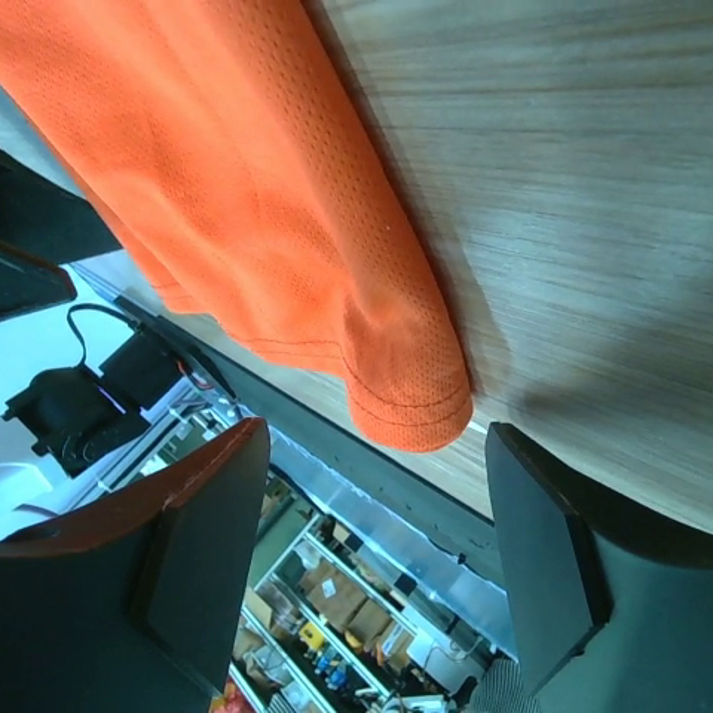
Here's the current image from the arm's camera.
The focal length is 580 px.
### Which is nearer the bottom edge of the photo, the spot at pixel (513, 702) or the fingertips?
The spot at pixel (513, 702) is nearer the bottom of the photo than the fingertips.

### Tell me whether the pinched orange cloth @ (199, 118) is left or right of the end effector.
Relative to the end effector, the pinched orange cloth @ (199, 118) falls on the left.

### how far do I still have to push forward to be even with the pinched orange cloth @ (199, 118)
The forward offset of the pinched orange cloth @ (199, 118) from the gripper's fingertips along the gripper's axis is 4.0 centimetres.

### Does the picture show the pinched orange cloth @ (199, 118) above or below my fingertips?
The pinched orange cloth @ (199, 118) appears above the fingertips in the picture.

